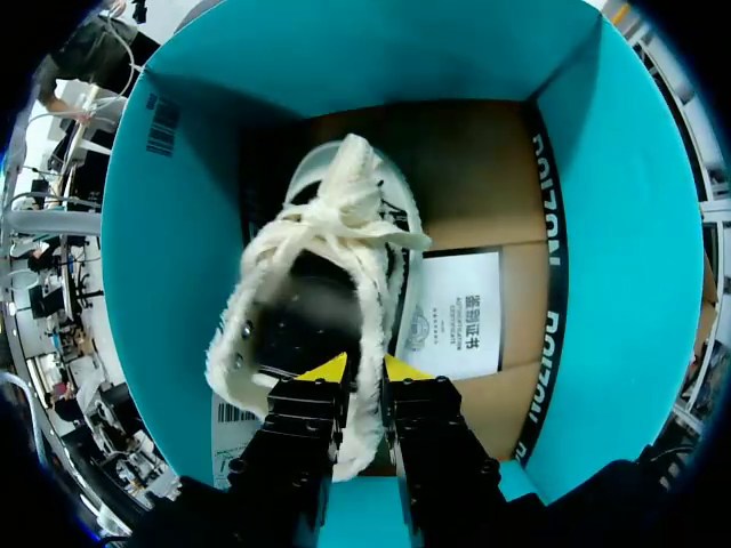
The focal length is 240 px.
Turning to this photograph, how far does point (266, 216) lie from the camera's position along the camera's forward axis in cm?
20.0

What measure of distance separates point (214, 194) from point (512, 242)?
0.773 ft

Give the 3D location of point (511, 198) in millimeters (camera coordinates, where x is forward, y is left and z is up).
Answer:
(173, -123, 62)

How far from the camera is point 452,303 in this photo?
0.625ft

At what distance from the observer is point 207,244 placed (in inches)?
5.29

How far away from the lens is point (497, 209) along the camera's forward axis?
0.177 metres

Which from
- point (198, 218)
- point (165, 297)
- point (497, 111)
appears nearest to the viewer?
point (165, 297)

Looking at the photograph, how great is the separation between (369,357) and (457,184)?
15.4 centimetres

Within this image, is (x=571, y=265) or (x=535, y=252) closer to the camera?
(x=571, y=265)

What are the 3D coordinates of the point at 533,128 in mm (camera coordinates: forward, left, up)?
(151, -151, 129)

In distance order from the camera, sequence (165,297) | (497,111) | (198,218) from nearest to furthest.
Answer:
(165,297), (198,218), (497,111)

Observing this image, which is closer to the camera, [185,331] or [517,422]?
[185,331]

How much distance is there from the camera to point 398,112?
0.182 meters

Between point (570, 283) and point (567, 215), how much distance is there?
0.053 m

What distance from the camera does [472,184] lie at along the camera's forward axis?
0.179 m

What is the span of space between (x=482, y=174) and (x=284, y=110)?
0.581ft

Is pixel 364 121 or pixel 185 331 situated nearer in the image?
pixel 185 331

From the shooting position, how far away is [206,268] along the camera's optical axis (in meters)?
0.132

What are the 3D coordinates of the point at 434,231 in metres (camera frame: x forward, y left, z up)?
(0.188, -0.054, 0.032)

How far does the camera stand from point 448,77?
5.33 inches

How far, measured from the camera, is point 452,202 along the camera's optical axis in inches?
7.22

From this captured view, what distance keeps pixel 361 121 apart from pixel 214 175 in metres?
0.132

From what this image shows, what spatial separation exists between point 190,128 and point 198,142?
13mm
